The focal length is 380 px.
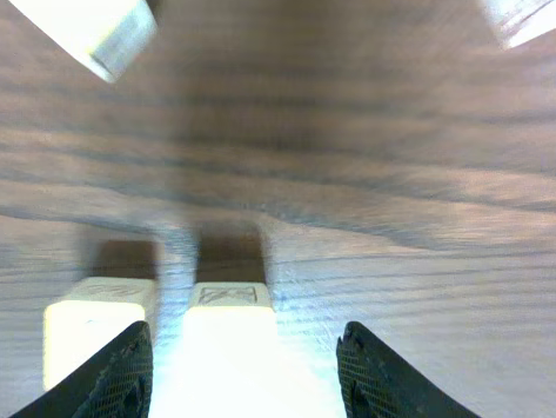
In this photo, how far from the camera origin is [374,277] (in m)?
0.162

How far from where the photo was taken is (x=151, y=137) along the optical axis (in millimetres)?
145

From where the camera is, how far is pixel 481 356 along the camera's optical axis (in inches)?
6.76

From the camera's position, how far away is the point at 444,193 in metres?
0.163

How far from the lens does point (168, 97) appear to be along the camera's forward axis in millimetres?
145

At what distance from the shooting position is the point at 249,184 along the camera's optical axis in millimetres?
152

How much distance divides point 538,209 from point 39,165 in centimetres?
20.4

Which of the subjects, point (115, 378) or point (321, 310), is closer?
point (115, 378)

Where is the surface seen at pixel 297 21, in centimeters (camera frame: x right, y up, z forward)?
(0.7, 7.2, 14.9)

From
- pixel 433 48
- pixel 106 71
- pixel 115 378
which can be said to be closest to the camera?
pixel 115 378

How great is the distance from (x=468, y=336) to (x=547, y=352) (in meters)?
0.036

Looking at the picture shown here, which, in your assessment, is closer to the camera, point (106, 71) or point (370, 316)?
point (106, 71)

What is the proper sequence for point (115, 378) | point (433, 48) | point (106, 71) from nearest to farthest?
point (115, 378)
point (106, 71)
point (433, 48)

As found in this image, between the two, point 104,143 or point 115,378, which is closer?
point 115,378

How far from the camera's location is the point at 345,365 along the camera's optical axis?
8.6 cm

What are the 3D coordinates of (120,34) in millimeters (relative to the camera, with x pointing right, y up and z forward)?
(-53, 58, 123)

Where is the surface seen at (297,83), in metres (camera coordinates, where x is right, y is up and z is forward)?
(0.007, 0.049, 0.151)

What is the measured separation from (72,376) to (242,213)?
0.095 m

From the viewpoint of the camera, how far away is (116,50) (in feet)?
0.426

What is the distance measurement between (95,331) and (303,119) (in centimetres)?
10.8

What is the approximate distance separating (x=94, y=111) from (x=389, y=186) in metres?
0.121

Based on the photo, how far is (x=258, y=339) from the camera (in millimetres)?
126

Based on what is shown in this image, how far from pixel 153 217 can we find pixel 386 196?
0.309ft
